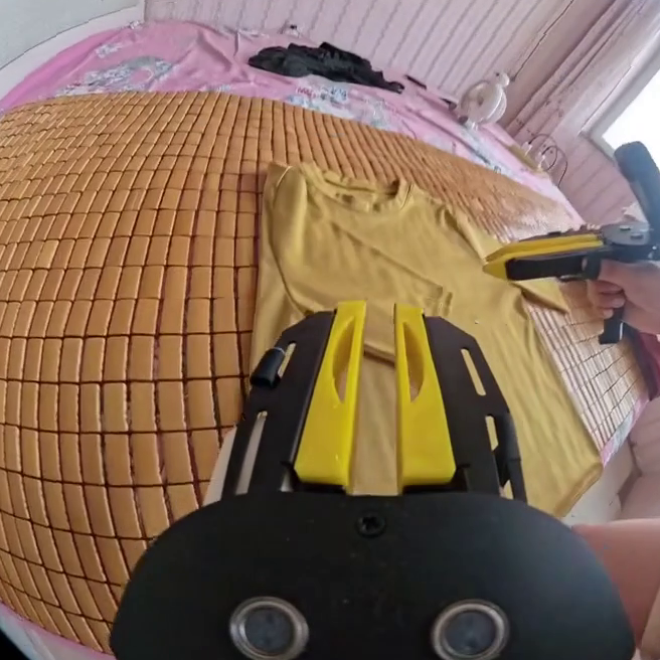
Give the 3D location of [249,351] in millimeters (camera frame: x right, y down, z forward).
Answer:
(-75, 20, 261)

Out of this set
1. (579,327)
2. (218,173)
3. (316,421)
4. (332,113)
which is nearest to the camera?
(316,421)

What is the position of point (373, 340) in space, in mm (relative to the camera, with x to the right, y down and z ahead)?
(47, 12, 303)

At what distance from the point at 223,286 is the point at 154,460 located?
0.175 metres

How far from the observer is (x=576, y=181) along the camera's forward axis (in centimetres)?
130.2

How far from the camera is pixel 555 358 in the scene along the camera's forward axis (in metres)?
0.396

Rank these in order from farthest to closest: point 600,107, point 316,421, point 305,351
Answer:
point 600,107 → point 305,351 → point 316,421

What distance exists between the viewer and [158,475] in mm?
189

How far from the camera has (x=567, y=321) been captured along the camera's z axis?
0.465 m

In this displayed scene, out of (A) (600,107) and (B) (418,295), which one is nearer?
(B) (418,295)

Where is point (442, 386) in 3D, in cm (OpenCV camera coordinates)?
(3.3, 1.8, 8.1)

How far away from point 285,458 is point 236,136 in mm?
525

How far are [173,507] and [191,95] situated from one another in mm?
715

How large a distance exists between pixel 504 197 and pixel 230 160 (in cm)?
74.7

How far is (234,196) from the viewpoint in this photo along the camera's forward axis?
0.345 metres

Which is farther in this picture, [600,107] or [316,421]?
[600,107]

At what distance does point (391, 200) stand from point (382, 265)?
164mm

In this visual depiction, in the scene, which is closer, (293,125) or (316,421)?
(316,421)

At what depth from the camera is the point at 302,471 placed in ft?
0.218

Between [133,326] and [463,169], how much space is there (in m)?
0.837

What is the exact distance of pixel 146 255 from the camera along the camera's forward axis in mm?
272

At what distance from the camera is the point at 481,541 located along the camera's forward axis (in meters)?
0.042

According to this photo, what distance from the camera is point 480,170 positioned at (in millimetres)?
718
